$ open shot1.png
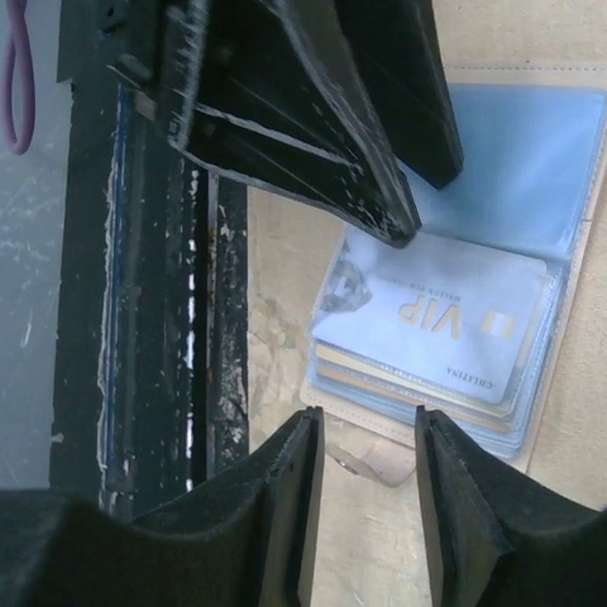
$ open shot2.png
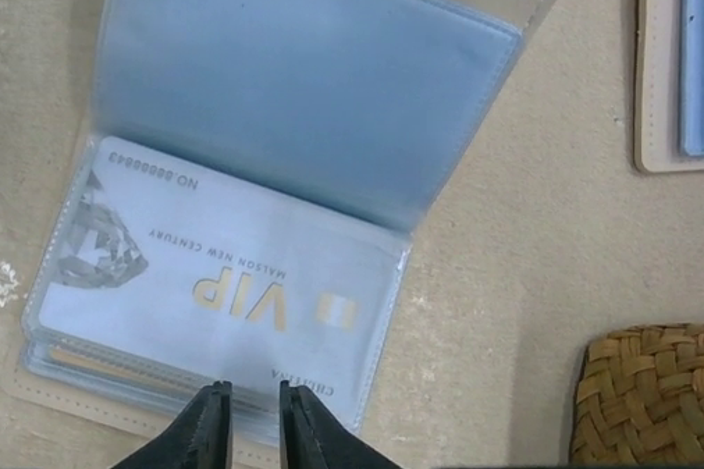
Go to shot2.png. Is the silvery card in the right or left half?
left
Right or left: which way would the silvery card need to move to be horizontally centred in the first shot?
left
